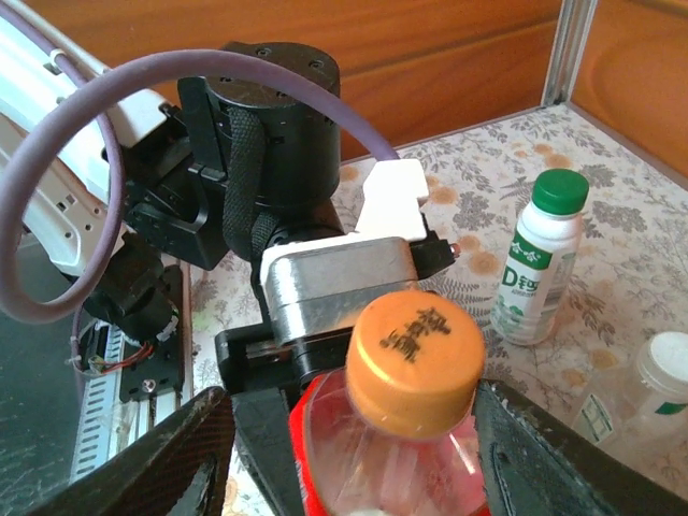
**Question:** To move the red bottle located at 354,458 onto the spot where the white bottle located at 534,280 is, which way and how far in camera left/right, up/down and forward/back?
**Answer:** right 0.169 m, up 0.039 m, forward 0.259 m

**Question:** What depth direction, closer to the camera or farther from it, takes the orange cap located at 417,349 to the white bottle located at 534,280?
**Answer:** farther

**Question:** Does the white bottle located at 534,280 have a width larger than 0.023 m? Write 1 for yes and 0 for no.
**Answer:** 1

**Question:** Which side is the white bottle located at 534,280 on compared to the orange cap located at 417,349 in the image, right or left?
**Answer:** right

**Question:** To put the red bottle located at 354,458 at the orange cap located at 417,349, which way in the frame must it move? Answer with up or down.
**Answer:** up

